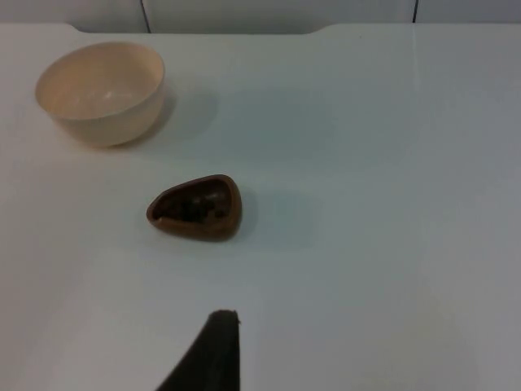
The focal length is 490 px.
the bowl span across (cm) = 14.0
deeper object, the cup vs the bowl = bowl
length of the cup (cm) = 9.4
